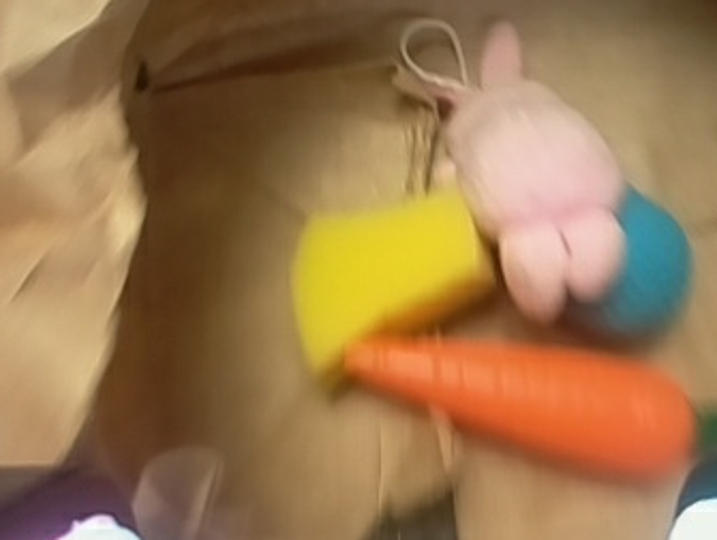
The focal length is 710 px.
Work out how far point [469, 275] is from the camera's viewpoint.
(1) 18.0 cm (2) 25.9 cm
1
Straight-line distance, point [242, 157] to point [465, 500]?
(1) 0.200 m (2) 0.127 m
2
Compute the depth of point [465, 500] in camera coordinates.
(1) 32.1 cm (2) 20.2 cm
2
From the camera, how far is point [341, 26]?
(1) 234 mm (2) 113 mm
1
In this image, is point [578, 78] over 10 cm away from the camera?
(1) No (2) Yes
2
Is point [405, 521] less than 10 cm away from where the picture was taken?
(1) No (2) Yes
1
